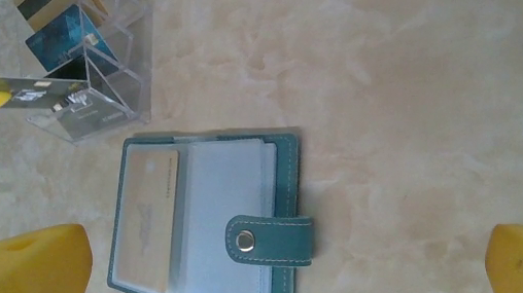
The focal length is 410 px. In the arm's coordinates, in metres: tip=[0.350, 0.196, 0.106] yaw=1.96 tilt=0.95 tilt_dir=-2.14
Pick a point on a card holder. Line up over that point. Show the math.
Card holder: at (210, 245)
Spot straight below the gripper: (432, 228)
Offset right in the image ~ -0.118 m
Offset up in the image ~ -0.011 m
Image right, in the arm's axes = (cos(yaw), sin(yaw)) = (cos(1.96), sin(1.96)) = (-0.379, 0.925)
Image up, in the arm's axes = (-sin(yaw), cos(yaw)) = (-0.925, -0.379)
Move = offset right * image right + offset up * image up = -0.118 * (-0.379, 0.925) + (-0.011) * (-0.925, -0.379) = (0.055, -0.105) m
Goal = tip + move = (0.350, 0.196) + (0.055, -0.105) = (0.405, 0.091) m
Length of the move = sqrt(0.055**2 + (-0.105)**2) = 0.119 m
Already lined up (within 0.02 m)? 0.119 >= 0.02, so no
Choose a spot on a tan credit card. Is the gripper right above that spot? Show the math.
Tan credit card: at (141, 265)
Spot straight below the gripper: (432, 228)
Offset right in the image ~ -0.183 m
Offset up in the image ~ -0.027 m
Image right, in the arm's axes = (cos(yaw), sin(yaw)) = (cos(1.96), sin(1.96)) = (-0.379, 0.925)
Image up, in the arm's axes = (-sin(yaw), cos(yaw)) = (-0.925, -0.379)
Move = offset right * image right + offset up * image up = -0.183 * (-0.379, 0.925) + (-0.027) * (-0.925, -0.379) = (0.094, -0.159) m
Goal = tip + move = (0.350, 0.196) + (0.094, -0.159) = (0.444, 0.037) m
Length of the move = sqrt(0.094**2 + (-0.159)**2) = 0.185 m
Lined up (within 0.02 m)? 0.185 >= 0.02, so no
